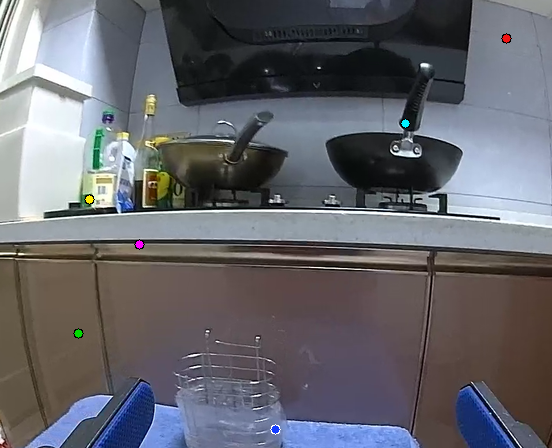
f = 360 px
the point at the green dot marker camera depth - 60.9 cm.
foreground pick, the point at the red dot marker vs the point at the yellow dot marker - The point at the yellow dot marker.
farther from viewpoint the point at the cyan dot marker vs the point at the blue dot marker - The point at the cyan dot marker.
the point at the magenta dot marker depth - 56.9 cm.
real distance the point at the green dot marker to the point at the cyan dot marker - 74.2 cm.
